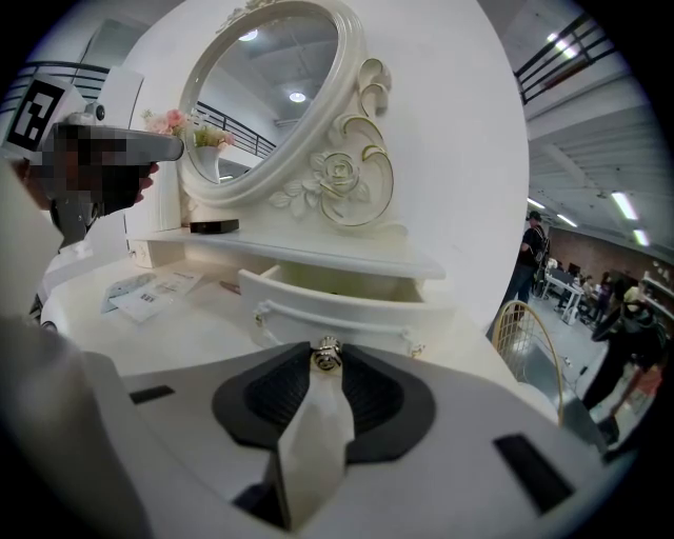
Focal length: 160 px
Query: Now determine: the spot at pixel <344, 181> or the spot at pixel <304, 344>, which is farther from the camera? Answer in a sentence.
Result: The spot at pixel <344, 181> is deeper.
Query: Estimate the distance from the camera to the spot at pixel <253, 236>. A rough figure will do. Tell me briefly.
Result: Close to 21 centimetres.
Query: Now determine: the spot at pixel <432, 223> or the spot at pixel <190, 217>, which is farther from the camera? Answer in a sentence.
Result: The spot at pixel <190, 217> is farther.
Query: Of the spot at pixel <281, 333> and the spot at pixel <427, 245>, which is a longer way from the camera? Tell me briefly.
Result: The spot at pixel <427, 245>, by depth.
